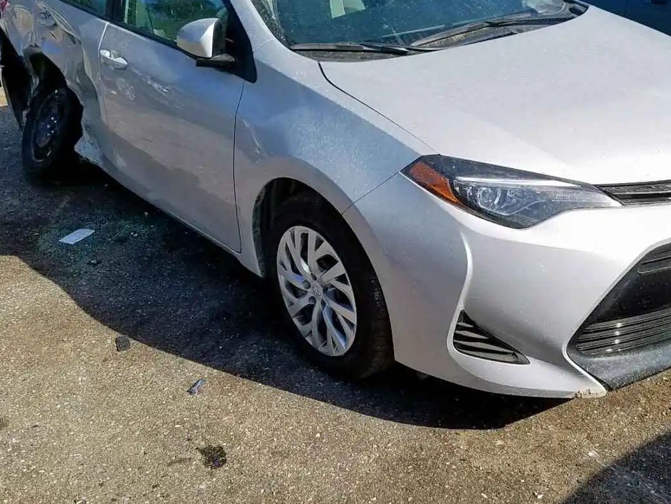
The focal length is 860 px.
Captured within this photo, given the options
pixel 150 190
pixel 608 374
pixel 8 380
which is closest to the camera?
pixel 608 374

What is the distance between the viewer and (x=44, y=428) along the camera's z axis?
325 cm

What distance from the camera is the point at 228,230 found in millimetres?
3730

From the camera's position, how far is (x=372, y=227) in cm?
283

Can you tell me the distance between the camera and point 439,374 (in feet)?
9.49

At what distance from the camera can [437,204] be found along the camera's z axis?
268 cm

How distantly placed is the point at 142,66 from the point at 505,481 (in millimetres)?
2486

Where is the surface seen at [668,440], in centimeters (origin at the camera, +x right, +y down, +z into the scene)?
(113, 64, 291)

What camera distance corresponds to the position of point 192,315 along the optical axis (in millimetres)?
3959

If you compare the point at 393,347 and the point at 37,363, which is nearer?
the point at 393,347

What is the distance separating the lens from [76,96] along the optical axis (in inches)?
193

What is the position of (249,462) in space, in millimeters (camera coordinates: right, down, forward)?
(-290, 715, 2969)

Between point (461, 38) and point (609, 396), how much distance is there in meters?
1.54

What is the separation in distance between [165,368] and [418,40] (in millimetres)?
1683

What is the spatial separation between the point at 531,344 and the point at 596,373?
24 cm

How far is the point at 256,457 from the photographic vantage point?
2.99 meters

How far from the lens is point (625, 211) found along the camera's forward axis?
2.63 metres

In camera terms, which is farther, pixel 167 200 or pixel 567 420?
pixel 167 200

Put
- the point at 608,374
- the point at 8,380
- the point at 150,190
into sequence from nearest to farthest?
the point at 608,374 → the point at 8,380 → the point at 150,190

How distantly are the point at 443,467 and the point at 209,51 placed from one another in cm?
182

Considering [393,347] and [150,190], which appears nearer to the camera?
[393,347]

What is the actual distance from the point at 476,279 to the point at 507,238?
0.16 metres

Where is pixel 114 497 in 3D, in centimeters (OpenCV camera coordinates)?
(-72, 80, 287)
